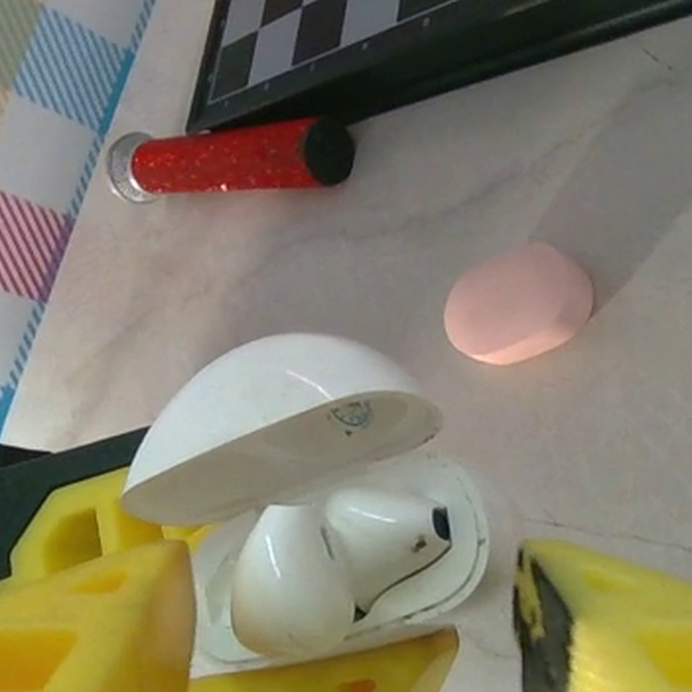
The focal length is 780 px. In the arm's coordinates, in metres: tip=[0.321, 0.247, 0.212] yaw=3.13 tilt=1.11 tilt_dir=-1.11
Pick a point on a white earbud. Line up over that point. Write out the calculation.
White earbud: pixel (320, 572)
Spot straight below the gripper: (431, 589)
Offset right in the image ≈ -0.011 m
Offset up in the image ≈ 0.002 m
Image right, in the arm's axes = (cos(yaw), sin(yaw)) = (cos(3.13), sin(3.13)) = (-1.000, 0.012)
Image up, in the arm's axes = (-sin(yaw), cos(yaw)) = (-0.012, -1.000)
Move = offset right × image right + offset up × image up = -0.011 × (-1.000, 0.012) + 0.002 × (-0.012, -1.000) = (0.011, -0.002) m
New position = tip + move = (0.321, 0.247) + (0.011, -0.002) = (0.332, 0.245) m
Distance to move = √(0.011² + (-0.002)²) = 0.011 m
Lined up before the move (within 0.02 m)? 0.011 < 0.02, so yes
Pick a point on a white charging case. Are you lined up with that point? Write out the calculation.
White charging case: pixel (280, 415)
Spot straight below the gripper: (431, 589)
Offset right in the image ≈ -0.002 m
Offset up in the image ≈ 0.019 m
Image right, in the arm's axes = (cos(yaw), sin(yaw)) = (cos(3.13), sin(3.13)) = (-1.000, 0.012)
Image up, in the arm's axes = (-sin(yaw), cos(yaw)) = (-0.012, -1.000)
Move = offset right × image right + offset up × image up = -0.002 × (-1.000, 0.012) + 0.019 × (-0.012, -1.000) = (0.002, -0.019) m
New position = tip + move = (0.321, 0.247) + (0.002, -0.019) = (0.323, 0.228) m
Distance to move = √(0.002² + (-0.019)²) = 0.019 m
Lined up (within 0.02 m)? 0.019 < 0.02, so yes
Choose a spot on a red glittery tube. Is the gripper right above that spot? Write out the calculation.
Red glittery tube: pixel (235, 158)
Spot straight below the gripper: (431, 589)
Offset right in the image ≈ -0.234 m
Offset up in the image ≈ 0.262 m
Image right, in the arm's axes = (cos(yaw), sin(yaw)) = (cos(3.13), sin(3.13)) = (-1.000, 0.012)
Image up, in the arm's axes = (-sin(yaw), cos(yaw)) = (-0.012, -1.000)
Move = offset right × image right + offset up × image up = -0.234 × (-1.000, 0.012) + 0.262 × (-0.012, -1.000) = (0.231, -0.265) m
New position = tip + move = (0.321, 0.247) + (0.231, -0.265) = (0.552, -0.018) m
Distance to move = √(0.231² + (-0.265)²) = 0.352 m
Lined up (within 0.02 m)? 0.352 ≥ 0.02, so no
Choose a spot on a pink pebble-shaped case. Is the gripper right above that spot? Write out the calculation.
Pink pebble-shaped case: pixel (519, 302)
Spot straight below the gripper: (431, 589)
Offset right in the image ≈ -0.069 m (measured parallel to the ground, though from here the point appears right of the landing spot)
Offset up in the image ≈ 0.119 m
Image right, in the arm's axes = (cos(yaw), sin(yaw)) = (cos(3.13), sin(3.13)) = (-1.000, 0.012)
Image up, in the arm's axes = (-sin(yaw), cos(yaw)) = (-0.012, -1.000)
Move = offset right × image right + offset up × image up = -0.069 × (-1.000, 0.012) + 0.119 × (-0.012, -1.000) = (0.068, -0.120) m
New position = tip + move = (0.321, 0.247) + (0.068, -0.120) = (0.389, 0.127) m
Distance to move = √(0.068² + (-0.120)²) = 0.138 m
Lined up (within 0.02 m)? 0.138 ≥ 0.02, so no
